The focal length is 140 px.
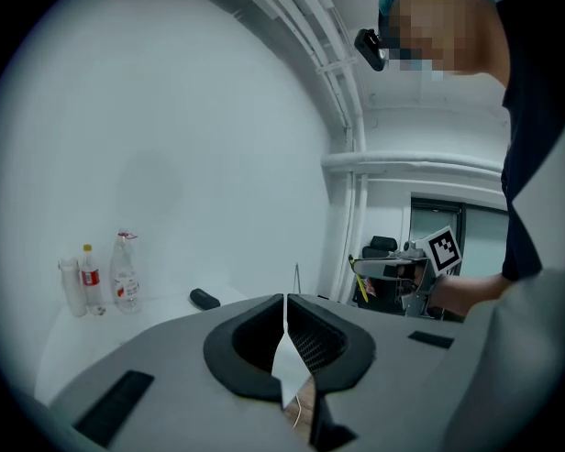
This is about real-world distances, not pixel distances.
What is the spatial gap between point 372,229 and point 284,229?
1.365 meters

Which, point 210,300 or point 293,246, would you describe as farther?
point 293,246

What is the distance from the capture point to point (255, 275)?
3.229ft

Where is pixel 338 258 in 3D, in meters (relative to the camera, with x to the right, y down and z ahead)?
(0.774, 0.442, 1.788)

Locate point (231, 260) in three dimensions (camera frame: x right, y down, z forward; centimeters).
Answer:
(-31.2, 21.3, 80.5)

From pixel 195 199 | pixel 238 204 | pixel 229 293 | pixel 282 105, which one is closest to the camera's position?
pixel 195 199

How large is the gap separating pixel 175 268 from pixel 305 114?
1.871 m

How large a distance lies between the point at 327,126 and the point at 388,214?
1.674 metres

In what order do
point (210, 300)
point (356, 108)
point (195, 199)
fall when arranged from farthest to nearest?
point (356, 108) → point (195, 199) → point (210, 300)

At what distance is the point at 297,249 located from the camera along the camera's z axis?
4.711 feet

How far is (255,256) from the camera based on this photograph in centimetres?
96.8

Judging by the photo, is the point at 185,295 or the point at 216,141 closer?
the point at 185,295

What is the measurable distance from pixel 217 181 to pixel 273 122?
2.334 feet

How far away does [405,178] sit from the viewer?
1519 millimetres

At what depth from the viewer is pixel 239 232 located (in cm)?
83.8

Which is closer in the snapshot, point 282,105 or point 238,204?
point 238,204

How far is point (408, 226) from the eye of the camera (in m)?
1.493

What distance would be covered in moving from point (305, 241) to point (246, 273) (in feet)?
2.794

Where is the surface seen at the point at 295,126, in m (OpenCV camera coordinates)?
(0.129, -1.002, 1.201)

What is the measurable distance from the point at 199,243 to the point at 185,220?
0.135 metres

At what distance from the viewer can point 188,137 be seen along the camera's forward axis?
51.3 cm

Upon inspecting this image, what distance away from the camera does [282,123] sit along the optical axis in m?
1.044

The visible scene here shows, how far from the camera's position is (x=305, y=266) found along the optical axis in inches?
64.45
